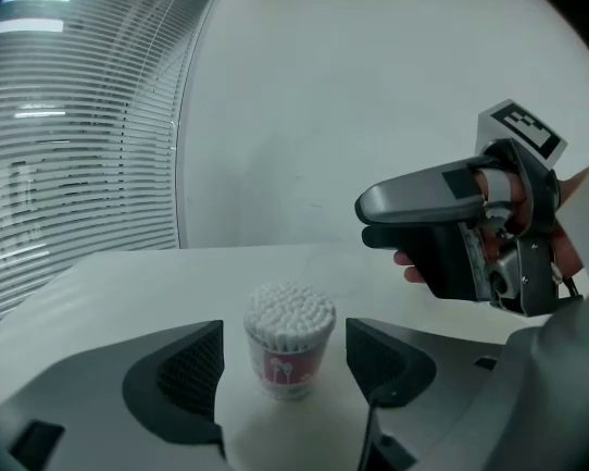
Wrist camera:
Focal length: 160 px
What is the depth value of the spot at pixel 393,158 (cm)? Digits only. 46.5
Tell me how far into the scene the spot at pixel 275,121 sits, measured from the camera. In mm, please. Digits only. 616
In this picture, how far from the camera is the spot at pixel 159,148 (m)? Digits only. 0.413
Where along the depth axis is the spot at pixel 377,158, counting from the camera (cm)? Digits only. 48.9
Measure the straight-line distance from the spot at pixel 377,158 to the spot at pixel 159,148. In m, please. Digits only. 0.728
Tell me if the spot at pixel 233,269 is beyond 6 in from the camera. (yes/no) yes
